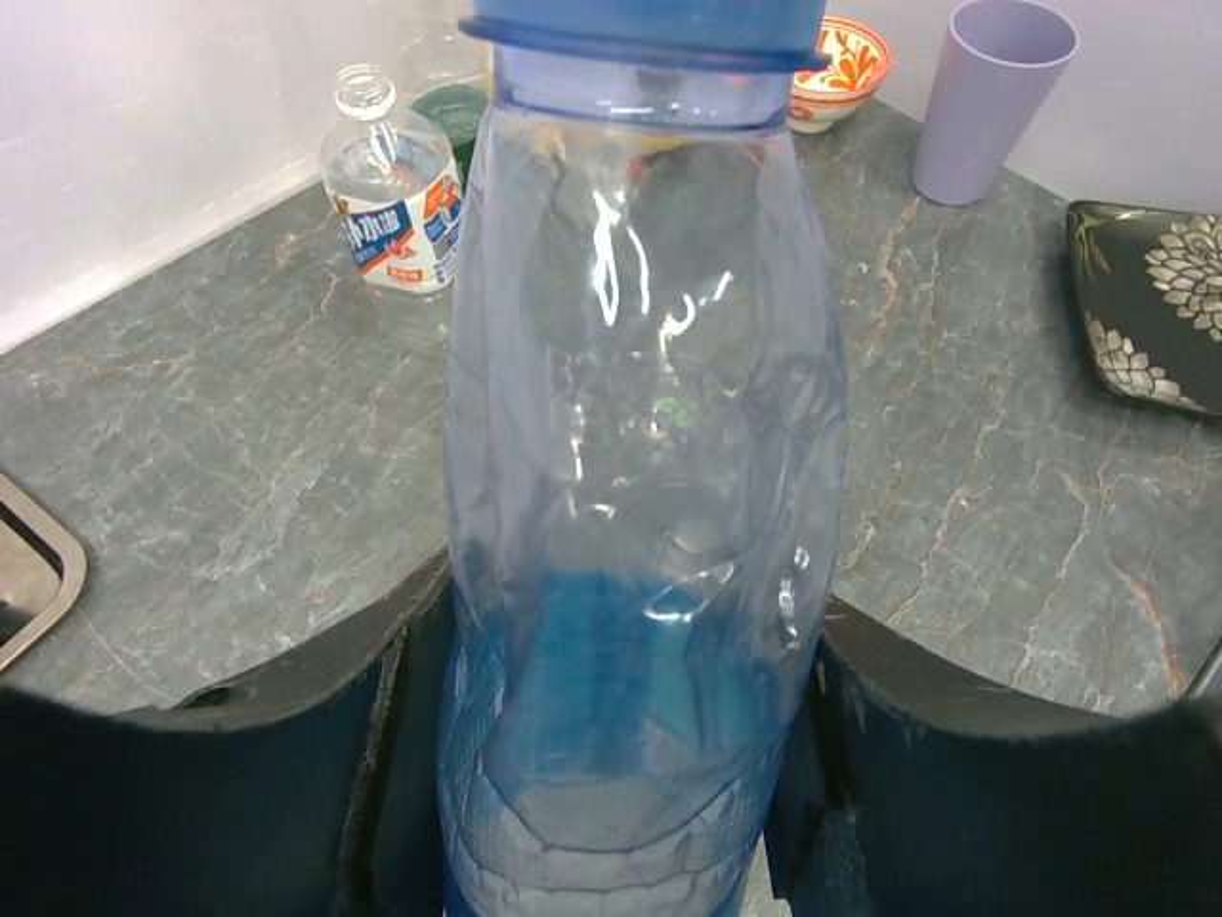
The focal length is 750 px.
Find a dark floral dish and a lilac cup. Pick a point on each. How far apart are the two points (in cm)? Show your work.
Dark floral dish: at (1148, 266), depth ≈ 55.6 cm
Lilac cup: at (1007, 48), depth ≈ 54.6 cm
Gap in the image plane ≈ 19.4 cm
Depth gap = 55.6 - 54.6 = 1.0 cm
Distance = sqrt(gap in the image plane^2 + depth gap^2) = sqrt(19.4^2 + 1.0^2) = 19.4 cm
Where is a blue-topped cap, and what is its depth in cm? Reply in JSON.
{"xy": [749, 37], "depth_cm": 6.2}
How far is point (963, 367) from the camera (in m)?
0.522
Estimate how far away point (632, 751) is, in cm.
7.2
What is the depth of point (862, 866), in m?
0.075
